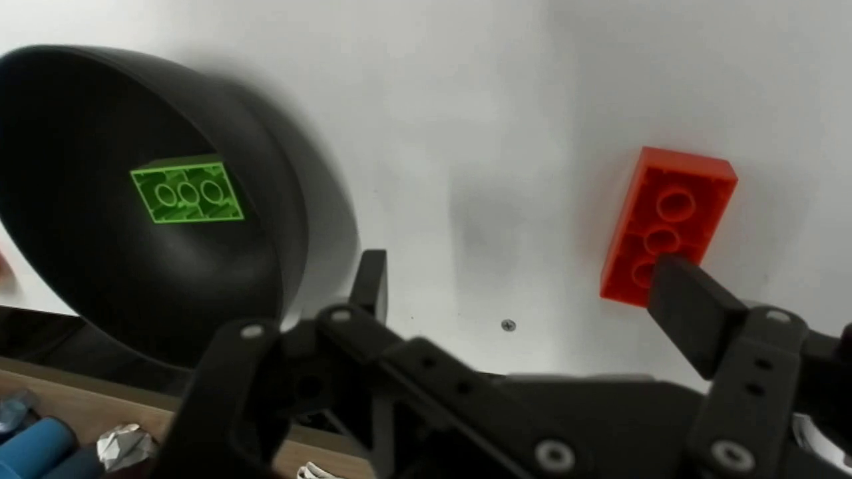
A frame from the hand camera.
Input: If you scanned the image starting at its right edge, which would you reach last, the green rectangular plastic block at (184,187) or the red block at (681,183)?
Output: the green rectangular plastic block
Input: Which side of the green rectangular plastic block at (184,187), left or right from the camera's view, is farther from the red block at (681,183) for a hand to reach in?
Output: left
